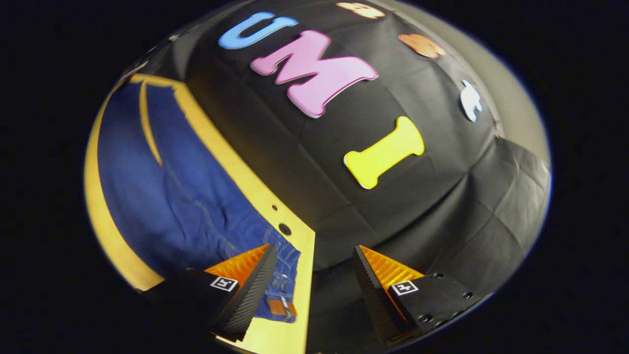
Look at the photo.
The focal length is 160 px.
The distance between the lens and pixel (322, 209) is 575 millimetres.
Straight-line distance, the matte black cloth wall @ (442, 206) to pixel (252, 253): 782 millimetres.
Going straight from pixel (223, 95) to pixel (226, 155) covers 257 millimetres.
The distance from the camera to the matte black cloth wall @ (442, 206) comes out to 549 millimetres.
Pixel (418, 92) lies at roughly 385 millimetres from the camera.
